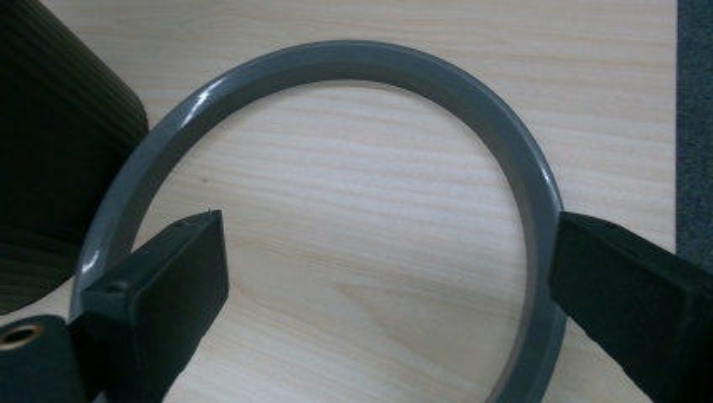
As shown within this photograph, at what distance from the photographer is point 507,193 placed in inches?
7.32

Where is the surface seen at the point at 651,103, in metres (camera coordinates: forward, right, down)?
(0.188, 0.153, -0.051)

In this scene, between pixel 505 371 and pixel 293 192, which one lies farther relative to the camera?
pixel 293 192

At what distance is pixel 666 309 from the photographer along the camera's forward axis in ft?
0.206

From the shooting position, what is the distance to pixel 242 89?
241 mm

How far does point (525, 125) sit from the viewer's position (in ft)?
0.651

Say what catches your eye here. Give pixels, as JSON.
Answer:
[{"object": "grey ring", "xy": [337, 64]}]

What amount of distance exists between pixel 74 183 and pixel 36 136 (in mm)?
31

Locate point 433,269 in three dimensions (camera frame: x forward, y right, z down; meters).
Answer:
(0.179, 0.038, 0.034)

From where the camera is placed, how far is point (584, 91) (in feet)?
0.652

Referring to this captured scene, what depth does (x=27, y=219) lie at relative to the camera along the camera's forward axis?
7.34 inches

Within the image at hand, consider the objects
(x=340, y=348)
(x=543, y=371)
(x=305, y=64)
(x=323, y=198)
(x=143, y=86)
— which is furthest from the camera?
(x=143, y=86)

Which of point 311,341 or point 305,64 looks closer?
point 311,341

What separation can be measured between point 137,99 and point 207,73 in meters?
0.054

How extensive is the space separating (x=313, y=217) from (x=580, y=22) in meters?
0.197

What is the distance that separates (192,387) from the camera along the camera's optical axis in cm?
18.3

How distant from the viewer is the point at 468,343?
0.163m

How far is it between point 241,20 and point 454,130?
19.5 centimetres
